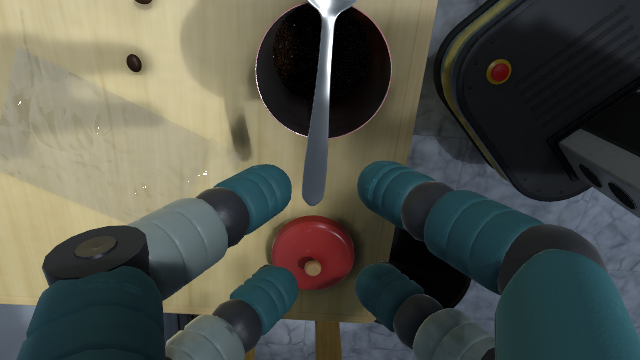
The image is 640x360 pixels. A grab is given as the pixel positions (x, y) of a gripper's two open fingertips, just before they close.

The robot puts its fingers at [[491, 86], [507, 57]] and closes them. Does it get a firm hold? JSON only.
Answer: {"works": true}

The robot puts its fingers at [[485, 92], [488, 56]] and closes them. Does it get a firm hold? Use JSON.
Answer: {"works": false, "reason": "slips"}

